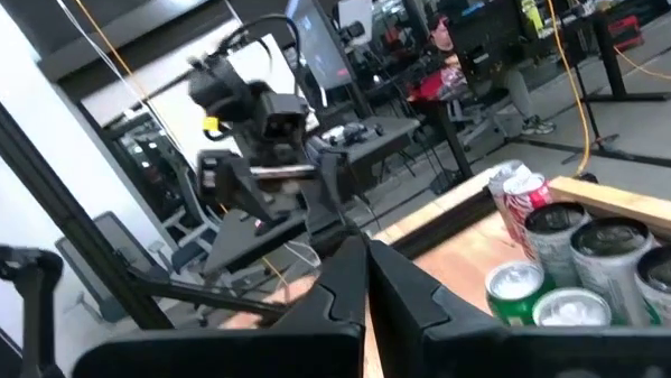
- the spot at [642, 72] observed depth (metres): 2.94
- 3D dist the spot at [493, 229] to the spot at [602, 76] (metres): 3.46
- estimated depth of the spot at [276, 185] (metres): 0.43
- the spot at [500, 57]/the spot at [493, 229] farther from lens: spot at [500, 57]
- camera distance the spot at [602, 76] minus the spot at [642, 116] (metres): 0.79
- the spot at [74, 332] depth (metres): 2.68
- the spot at [642, 116] → the spot at [500, 57] length (metres): 1.14
